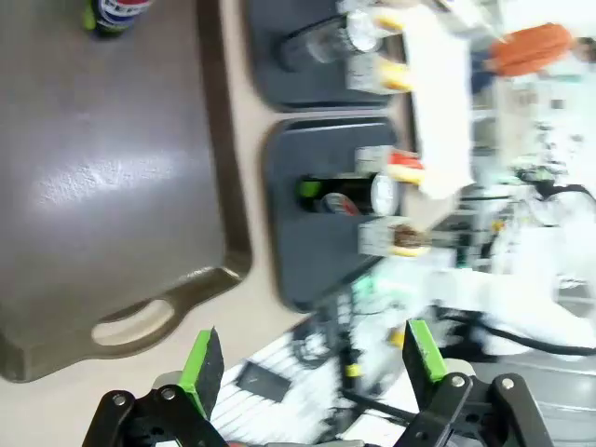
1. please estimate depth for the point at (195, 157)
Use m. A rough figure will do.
0.32 metres
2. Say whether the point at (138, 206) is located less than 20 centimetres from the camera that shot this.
no
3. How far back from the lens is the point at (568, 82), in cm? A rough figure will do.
280 centimetres
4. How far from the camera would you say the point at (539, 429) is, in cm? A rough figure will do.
6 centimetres
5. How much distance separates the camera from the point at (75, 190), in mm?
238 millimetres
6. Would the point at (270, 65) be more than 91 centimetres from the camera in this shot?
no
